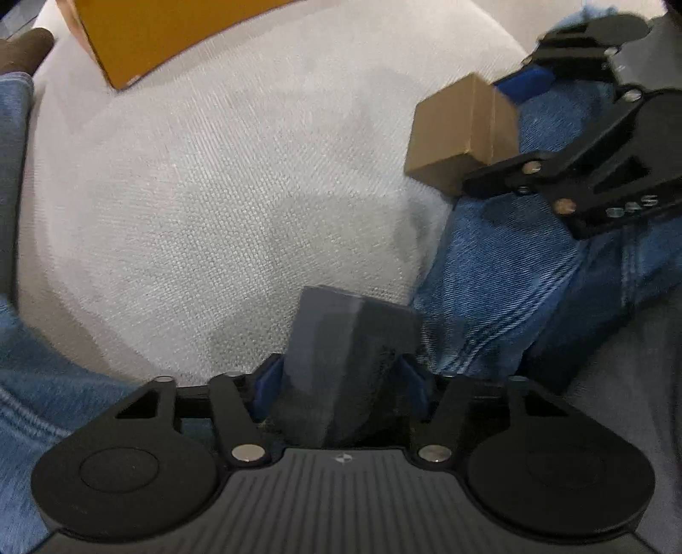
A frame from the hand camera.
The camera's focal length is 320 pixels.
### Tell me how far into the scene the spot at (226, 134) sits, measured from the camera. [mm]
165

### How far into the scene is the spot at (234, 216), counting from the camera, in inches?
6.2

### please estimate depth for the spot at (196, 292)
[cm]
14.8

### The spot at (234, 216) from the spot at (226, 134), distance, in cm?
5.5

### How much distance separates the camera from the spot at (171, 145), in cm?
15.7

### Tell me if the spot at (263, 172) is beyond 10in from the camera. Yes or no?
no

